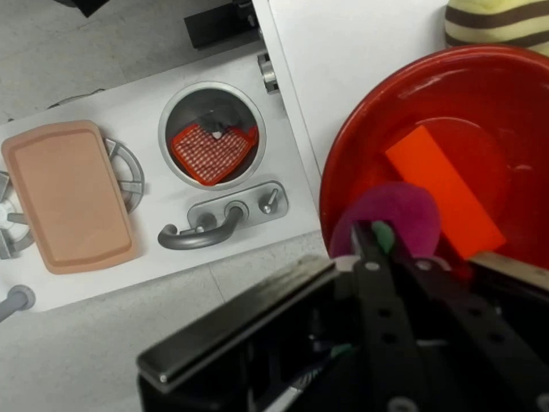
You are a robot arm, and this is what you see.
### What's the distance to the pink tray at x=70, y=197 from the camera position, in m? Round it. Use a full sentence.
The camera is separated from the pink tray at x=70, y=197 by 0.65 meters.

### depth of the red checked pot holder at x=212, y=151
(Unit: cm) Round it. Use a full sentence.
Along the camera's viewing axis, the red checked pot holder at x=212, y=151 is 66 centimeters out.

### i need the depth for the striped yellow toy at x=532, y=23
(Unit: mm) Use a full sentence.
The range from the camera to the striped yellow toy at x=532, y=23 is 195 millimeters.

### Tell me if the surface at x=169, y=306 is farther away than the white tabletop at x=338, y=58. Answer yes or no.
Yes

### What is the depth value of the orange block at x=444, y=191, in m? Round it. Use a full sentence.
From the viewpoint of this photo, the orange block at x=444, y=191 is 0.24 meters away.

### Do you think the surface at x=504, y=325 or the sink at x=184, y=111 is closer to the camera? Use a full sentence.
Between the surface at x=504, y=325 and the sink at x=184, y=111, the one closer to the camera is the surface at x=504, y=325.

